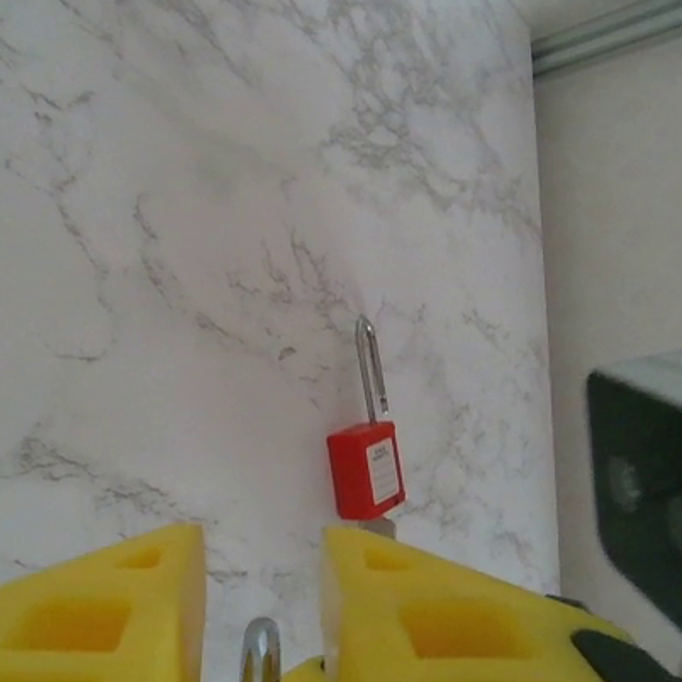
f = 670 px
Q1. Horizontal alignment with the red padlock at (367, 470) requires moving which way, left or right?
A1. right

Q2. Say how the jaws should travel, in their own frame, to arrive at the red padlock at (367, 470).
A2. right by 5.2 centimeters, down by 14.7 centimeters, forward by 19.9 centimeters

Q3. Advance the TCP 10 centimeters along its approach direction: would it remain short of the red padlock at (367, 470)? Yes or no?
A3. yes

